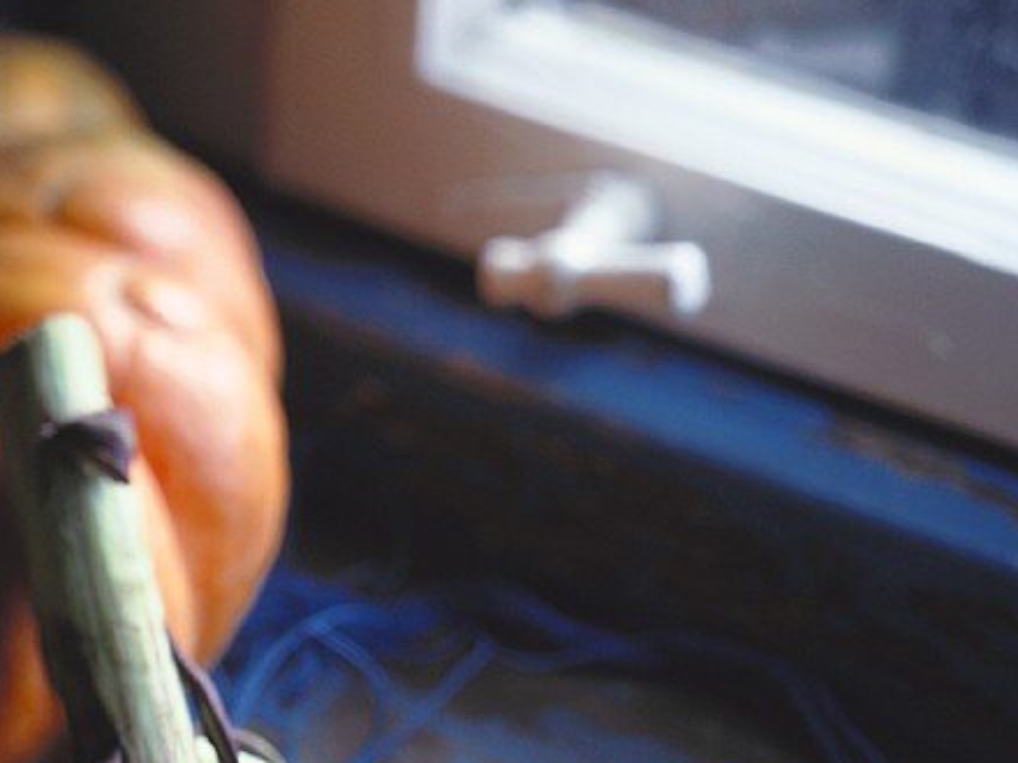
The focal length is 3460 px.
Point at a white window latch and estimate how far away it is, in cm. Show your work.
Location: (598, 260)
Edge pixels: (477, 269), (704, 250)
Size in the image = sqrt((704 - 477)^2 + (269 - 250)^2) = 228 px
Actual size: about 5.3 cm
Depth = focal length * actual size / size in the image = 3460 * 5.3 / 228 = 80.4 cm
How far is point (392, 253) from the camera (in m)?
0.873
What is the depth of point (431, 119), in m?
0.849
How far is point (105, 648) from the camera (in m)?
0.680
